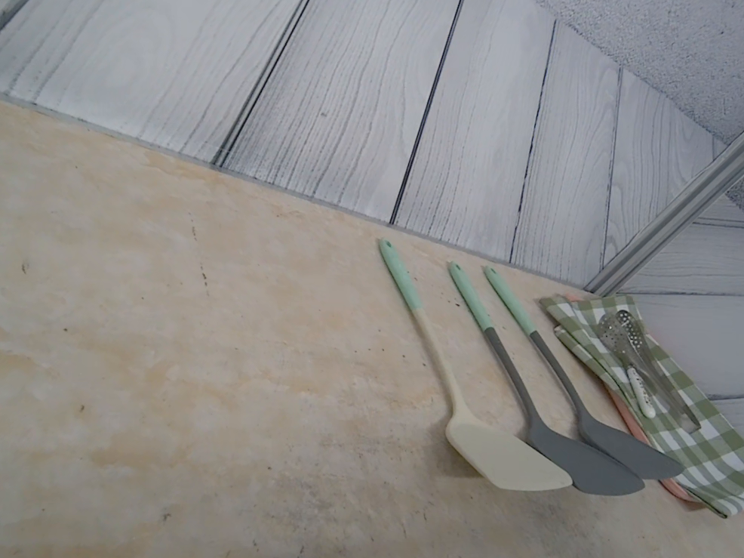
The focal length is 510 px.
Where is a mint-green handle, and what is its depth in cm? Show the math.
Pixel: (490, 272)
Opposite edges: (487, 266), (532, 332)
Size in pixels = √((532 - 487)² + (332 - 266)²) = 80 px
True size ≈ 10.0 cm
Depth = focal length × true size / size in pixels = 510 × 10.0 / 80 = 63.8 cm
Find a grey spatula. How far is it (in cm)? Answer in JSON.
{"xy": [651, 464], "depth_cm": 50.2}
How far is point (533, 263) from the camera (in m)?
0.769
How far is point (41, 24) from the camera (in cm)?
39.0
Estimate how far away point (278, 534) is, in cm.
29.9
